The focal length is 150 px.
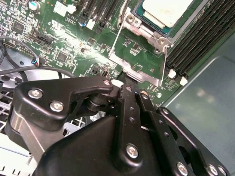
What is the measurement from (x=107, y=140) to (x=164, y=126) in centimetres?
4.1

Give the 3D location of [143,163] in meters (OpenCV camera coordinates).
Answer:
(0.012, 0.034, 0.067)

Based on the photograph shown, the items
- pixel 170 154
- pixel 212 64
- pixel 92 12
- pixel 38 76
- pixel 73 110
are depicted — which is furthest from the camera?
pixel 38 76

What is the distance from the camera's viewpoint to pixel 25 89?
0.225 feet

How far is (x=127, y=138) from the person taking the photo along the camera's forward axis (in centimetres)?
6.7

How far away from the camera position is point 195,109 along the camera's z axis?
0.601 feet

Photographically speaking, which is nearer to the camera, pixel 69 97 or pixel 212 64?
pixel 69 97

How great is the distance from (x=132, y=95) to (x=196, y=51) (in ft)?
0.401

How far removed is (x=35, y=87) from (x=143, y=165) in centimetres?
6.3

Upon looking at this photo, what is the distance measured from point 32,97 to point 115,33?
0.448 ft

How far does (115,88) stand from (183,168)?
0.265 feet

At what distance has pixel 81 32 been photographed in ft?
0.583

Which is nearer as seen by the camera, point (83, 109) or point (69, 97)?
point (69, 97)

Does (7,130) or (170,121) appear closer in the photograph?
(7,130)

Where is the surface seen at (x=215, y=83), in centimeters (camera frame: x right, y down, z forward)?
(11.2, -0.5, 16.8)

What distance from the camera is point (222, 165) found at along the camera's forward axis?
86 mm

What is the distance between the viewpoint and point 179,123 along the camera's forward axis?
0.112 meters

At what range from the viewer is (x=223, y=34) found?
0.175 meters

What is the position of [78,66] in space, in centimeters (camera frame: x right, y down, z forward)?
(-5.3, -2.9, 20.0)

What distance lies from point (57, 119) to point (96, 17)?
0.433 ft

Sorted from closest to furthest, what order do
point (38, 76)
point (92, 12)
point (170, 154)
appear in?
1. point (170, 154)
2. point (92, 12)
3. point (38, 76)

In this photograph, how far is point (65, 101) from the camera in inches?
2.93

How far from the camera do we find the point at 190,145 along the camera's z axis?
0.314 ft
